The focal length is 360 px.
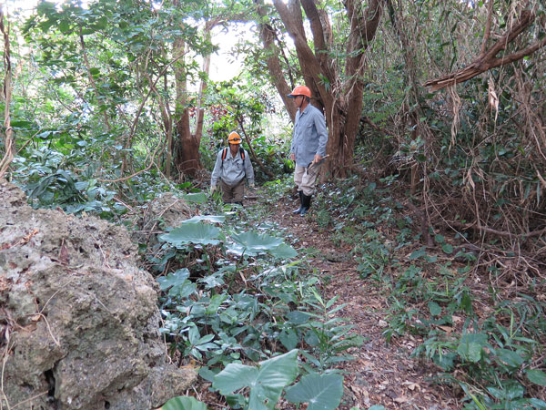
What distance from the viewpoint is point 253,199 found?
7.31 meters

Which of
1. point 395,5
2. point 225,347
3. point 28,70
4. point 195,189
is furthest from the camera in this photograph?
point 195,189

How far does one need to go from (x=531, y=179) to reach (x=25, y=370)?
3578 mm

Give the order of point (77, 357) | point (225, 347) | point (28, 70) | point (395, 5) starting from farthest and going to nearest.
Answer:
point (28, 70)
point (395, 5)
point (225, 347)
point (77, 357)

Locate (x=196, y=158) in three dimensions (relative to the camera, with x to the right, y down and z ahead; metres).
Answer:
(-1.77, -1.08, 8.36)

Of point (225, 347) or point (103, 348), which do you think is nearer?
point (103, 348)

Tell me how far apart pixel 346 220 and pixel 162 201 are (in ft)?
8.65

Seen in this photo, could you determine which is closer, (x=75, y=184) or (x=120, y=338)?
(x=120, y=338)

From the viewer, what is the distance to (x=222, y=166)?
6117mm

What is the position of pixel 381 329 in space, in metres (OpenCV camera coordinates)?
(0.79, 0.90, 2.64)

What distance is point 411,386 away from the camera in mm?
2100

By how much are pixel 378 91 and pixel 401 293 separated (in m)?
3.31

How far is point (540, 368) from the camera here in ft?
6.95

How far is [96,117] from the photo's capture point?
440 cm

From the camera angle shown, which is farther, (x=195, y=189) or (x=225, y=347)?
(x=195, y=189)

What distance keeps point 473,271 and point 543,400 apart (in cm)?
136

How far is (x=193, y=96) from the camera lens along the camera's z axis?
25.3 feet

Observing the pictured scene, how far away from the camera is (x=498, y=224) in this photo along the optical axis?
350cm

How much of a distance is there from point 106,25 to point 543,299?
4.33 metres

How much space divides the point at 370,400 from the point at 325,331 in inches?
17.5

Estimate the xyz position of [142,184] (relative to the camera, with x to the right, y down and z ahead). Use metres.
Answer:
(-1.57, -0.25, 4.39)

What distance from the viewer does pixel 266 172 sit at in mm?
9672

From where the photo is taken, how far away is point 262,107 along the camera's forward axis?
32.2ft
